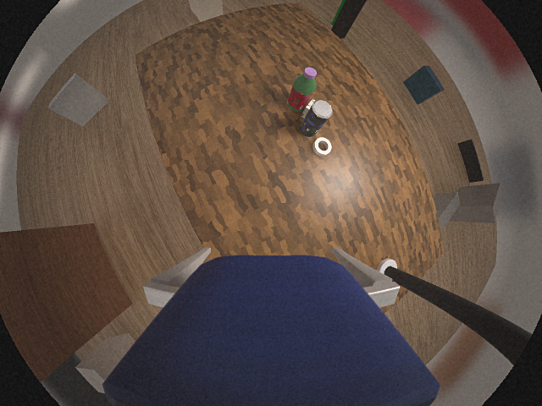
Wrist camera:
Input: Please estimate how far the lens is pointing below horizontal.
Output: 85°
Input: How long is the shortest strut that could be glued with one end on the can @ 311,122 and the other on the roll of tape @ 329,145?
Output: 1.6 cm
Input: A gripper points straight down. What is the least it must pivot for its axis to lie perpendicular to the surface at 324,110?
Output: 0°
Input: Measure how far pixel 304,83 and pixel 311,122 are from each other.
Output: 10.4 cm
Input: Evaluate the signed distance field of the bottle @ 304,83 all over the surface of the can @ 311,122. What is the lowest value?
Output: 3.8 cm
